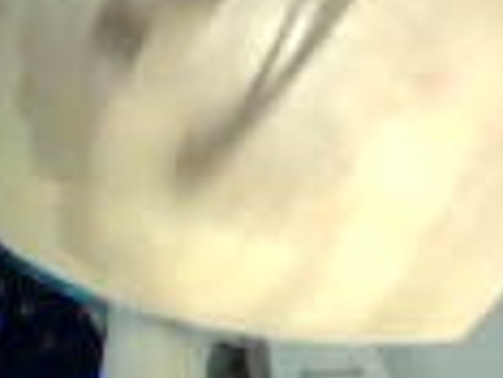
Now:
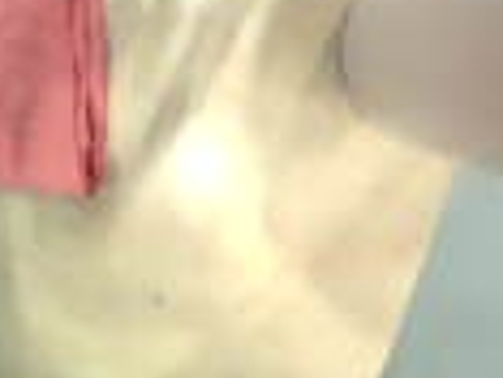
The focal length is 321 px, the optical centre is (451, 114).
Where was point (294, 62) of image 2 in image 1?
out of view
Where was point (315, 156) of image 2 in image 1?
out of view
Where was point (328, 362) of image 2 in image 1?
out of view
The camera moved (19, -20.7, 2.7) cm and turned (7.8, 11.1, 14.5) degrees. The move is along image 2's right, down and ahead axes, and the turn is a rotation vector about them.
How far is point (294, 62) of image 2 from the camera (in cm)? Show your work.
Match in image 1: out of view, so can't triangulate
Depth ~ 22.5 cm
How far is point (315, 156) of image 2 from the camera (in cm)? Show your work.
Match in image 1: out of view, so can't triangulate
Depth ~ 24.8 cm
